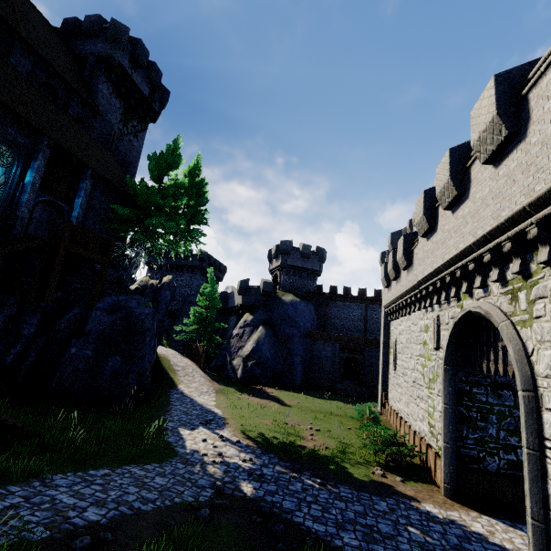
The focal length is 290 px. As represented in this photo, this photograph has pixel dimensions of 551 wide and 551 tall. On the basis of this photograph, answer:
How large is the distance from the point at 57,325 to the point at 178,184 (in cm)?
1174

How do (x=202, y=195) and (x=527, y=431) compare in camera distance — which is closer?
(x=527, y=431)

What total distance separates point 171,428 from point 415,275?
47.8 feet

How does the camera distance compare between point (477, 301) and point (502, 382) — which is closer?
point (477, 301)

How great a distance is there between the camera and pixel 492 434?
11.0m

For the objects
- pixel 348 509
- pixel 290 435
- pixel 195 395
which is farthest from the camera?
pixel 195 395

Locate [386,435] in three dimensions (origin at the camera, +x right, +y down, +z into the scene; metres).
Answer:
(4.98, 7.21, 13.32)

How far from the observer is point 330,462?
1205cm

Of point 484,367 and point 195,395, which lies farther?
point 195,395

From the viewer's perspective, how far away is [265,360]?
3001 cm

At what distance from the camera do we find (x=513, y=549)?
322 inches

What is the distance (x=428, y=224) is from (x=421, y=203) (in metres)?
1.11

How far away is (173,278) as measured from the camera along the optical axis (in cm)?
4981

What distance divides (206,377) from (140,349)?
9.49 m

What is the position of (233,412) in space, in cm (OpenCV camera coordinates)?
(-259, 853, 1825)

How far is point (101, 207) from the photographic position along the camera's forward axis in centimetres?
2007

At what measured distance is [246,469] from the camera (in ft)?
35.7

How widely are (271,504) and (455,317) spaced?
28.8ft

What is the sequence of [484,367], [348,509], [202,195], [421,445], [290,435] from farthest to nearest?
[202,195] > [290,435] > [421,445] > [484,367] > [348,509]

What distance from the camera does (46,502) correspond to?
638cm

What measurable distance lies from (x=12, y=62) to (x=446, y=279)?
25565 mm

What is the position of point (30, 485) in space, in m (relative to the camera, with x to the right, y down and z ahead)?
(-5.83, 5.00, 6.97)

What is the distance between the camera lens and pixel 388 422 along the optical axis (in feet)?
66.5
